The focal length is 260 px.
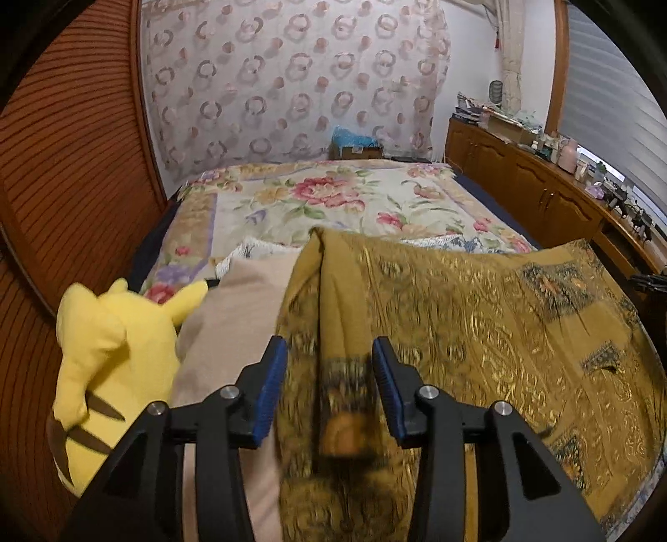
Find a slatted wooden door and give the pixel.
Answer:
(71, 166)

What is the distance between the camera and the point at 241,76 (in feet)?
4.068

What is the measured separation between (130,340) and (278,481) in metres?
0.322

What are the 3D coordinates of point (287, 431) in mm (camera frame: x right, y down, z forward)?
(-22, 80, 114)

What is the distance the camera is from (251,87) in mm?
1315

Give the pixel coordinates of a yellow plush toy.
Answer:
(112, 358)

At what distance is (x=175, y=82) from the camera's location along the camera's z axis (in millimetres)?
1106

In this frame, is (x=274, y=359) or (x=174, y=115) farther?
(x=174, y=115)

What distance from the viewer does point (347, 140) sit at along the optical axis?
1653 millimetres

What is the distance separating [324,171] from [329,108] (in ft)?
2.738

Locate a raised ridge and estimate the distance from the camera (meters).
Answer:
[333,292], 0.154 meters

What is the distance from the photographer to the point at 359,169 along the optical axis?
1153 mm

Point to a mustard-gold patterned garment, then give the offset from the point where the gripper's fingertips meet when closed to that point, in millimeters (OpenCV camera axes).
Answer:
(479, 317), offset (133, 1, 68)

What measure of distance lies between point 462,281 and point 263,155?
182.6 centimetres

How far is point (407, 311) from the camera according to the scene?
0.605 feet

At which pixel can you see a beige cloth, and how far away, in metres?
[233,325], 0.159 metres

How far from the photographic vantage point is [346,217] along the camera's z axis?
836 mm

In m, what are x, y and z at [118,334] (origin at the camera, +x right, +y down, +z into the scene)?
(-0.283, 0.077, 0.249)

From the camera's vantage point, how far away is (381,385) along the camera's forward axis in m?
0.091

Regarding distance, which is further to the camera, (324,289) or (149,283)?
(149,283)

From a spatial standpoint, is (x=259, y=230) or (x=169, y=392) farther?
(x=259, y=230)

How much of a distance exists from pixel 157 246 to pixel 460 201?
1.172m
